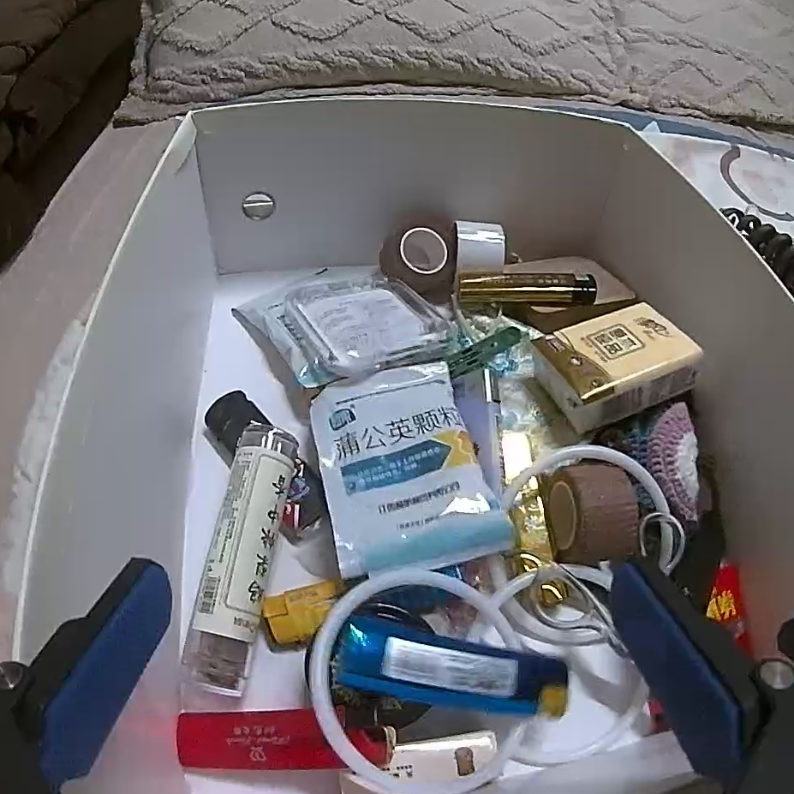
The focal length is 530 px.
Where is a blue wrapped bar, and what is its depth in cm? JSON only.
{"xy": [451, 668], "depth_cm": 14.6}
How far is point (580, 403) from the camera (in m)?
0.215
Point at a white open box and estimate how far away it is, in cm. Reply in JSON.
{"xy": [409, 186], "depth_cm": 28.7}
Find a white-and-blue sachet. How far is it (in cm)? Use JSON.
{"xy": [400, 468], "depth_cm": 20.5}
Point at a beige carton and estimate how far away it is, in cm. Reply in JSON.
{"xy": [623, 360], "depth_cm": 22.1}
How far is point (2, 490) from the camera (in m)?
0.232
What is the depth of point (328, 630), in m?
0.162
